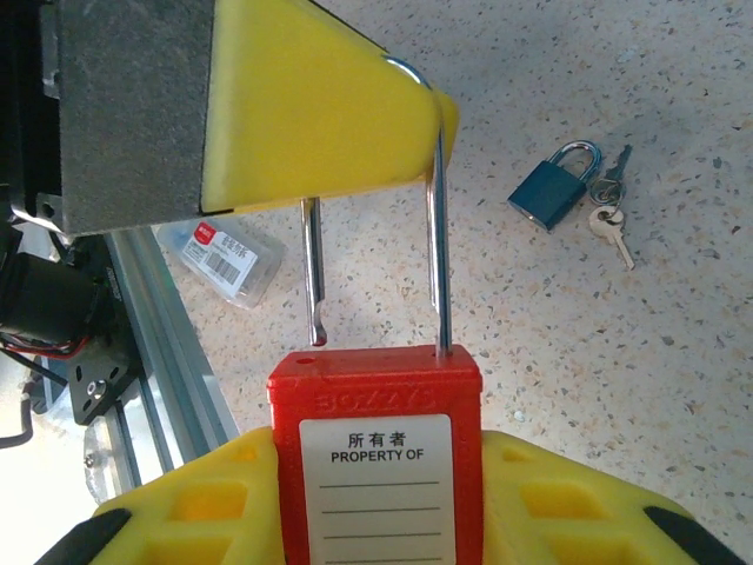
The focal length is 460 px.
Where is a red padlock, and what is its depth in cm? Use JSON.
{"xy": [378, 426], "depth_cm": 8.1}
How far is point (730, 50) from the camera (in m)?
0.19
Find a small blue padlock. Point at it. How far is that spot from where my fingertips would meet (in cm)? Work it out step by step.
Where the fingertips would meet: pixel (385, 458), depth ≈ 9.3 cm
Small blue padlock: pixel (547, 194), depth ≈ 20.3 cm
Forward = object depth − fingertip depth = 20.3 − 9.3 = 11.0 cm
Right of the fingertips ≈ 7.3 cm
Down from the fingertips ≈ -7.5 cm
Total distance = √(forward² + right² + down²) = √(11.0² + 7.3² + (-7.5)²) = 15.2 cm
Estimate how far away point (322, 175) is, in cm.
7.5
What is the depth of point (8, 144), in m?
0.09
